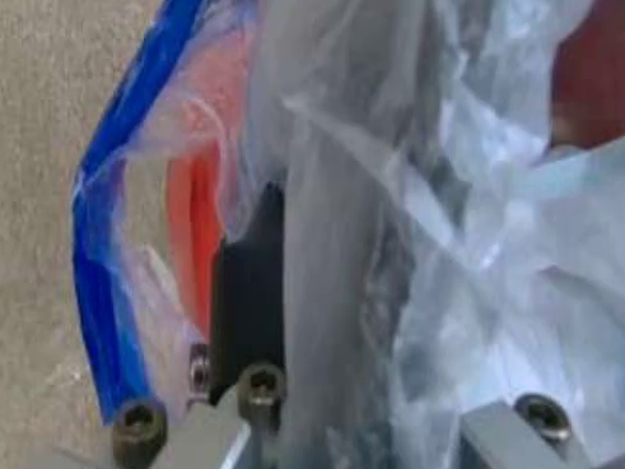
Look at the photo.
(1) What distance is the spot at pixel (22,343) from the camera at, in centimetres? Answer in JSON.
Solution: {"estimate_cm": 39.6}
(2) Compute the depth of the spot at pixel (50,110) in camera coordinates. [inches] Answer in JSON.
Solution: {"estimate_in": 15.7}
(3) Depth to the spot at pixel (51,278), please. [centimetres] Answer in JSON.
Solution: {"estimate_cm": 40.3}
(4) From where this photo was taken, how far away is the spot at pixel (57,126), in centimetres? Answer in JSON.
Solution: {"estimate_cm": 40.2}
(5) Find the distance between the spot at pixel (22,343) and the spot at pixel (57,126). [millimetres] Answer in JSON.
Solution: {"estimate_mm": 112}
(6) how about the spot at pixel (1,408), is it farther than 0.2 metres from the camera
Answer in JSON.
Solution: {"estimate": true}
